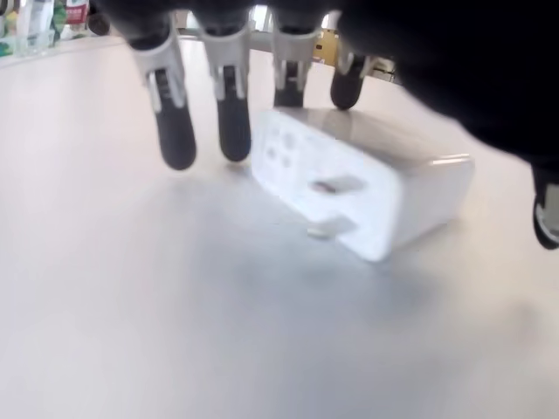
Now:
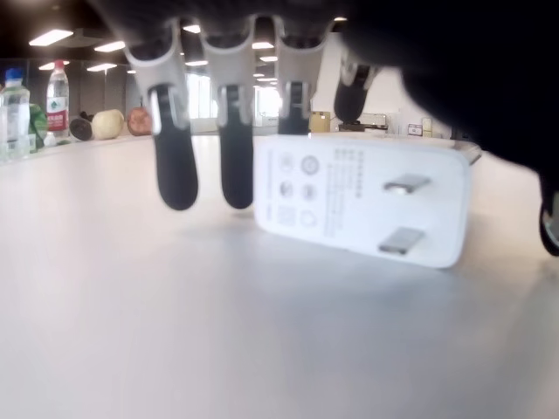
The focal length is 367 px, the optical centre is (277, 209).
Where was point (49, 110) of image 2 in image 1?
[69, 4]
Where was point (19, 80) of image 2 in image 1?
out of view
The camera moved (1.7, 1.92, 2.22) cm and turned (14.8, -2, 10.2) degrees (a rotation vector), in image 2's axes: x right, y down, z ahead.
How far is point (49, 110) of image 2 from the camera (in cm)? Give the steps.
In image 1: (69, 4)
Lens distortion: too large to triangulate
Depth ≈ 73.2 cm
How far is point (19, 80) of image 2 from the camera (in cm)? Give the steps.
In image 1: out of view, so can't triangulate
Depth ≈ 39.6 cm
